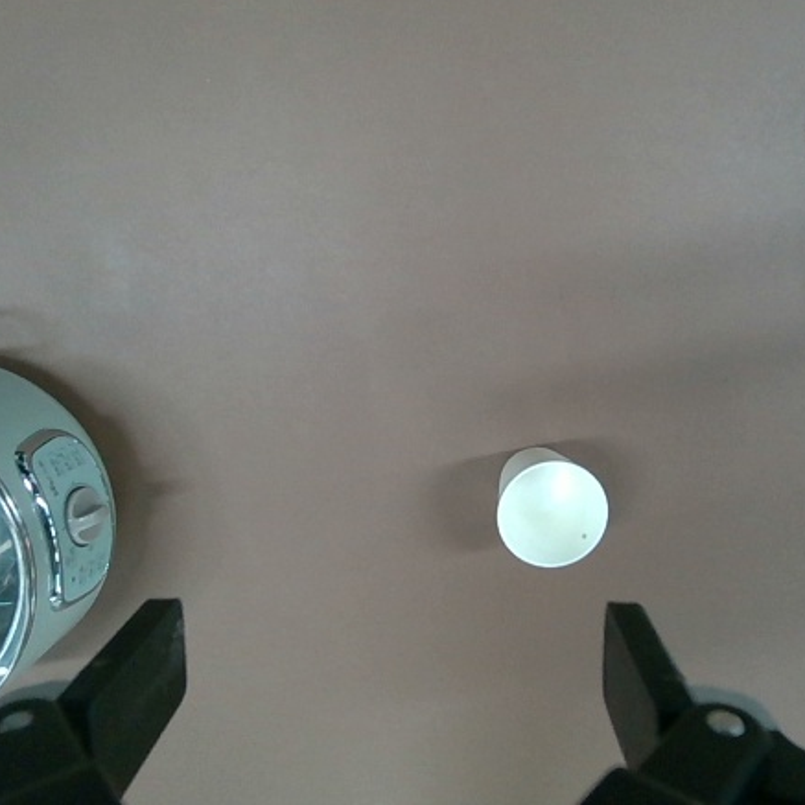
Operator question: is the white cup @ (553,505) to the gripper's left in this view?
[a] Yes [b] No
[b] No
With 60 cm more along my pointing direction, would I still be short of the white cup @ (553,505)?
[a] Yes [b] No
[b] No
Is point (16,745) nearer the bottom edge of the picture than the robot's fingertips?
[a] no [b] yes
[b] yes
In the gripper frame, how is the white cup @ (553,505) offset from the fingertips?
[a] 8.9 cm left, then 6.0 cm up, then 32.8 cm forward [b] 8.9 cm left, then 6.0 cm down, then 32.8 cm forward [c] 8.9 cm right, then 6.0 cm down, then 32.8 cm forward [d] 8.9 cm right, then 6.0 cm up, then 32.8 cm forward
[c] 8.9 cm right, then 6.0 cm down, then 32.8 cm forward
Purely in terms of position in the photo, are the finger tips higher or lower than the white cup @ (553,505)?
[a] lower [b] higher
[a] lower
